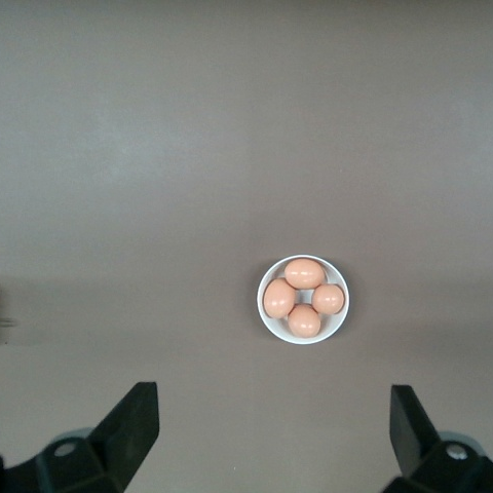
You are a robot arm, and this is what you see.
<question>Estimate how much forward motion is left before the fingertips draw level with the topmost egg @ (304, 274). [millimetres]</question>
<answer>About 348 mm.</answer>
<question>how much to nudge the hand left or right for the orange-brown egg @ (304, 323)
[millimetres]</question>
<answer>Right 15 mm.</answer>
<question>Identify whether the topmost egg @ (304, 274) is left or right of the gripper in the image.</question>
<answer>Right.</answer>
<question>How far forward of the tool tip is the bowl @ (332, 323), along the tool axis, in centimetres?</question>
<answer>About 36.2 cm.</answer>
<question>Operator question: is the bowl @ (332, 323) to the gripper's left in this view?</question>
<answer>Nope.</answer>
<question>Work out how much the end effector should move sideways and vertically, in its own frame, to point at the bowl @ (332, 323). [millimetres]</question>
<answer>Right 53 mm, down 83 mm.</answer>
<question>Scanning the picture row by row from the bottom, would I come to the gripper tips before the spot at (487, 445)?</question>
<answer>Nope.</answer>
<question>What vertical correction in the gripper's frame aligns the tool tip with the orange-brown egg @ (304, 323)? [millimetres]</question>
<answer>Down 77 mm.</answer>
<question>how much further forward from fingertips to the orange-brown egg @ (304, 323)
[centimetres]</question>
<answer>About 34.3 cm.</answer>
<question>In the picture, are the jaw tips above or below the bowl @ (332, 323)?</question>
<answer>Below.</answer>
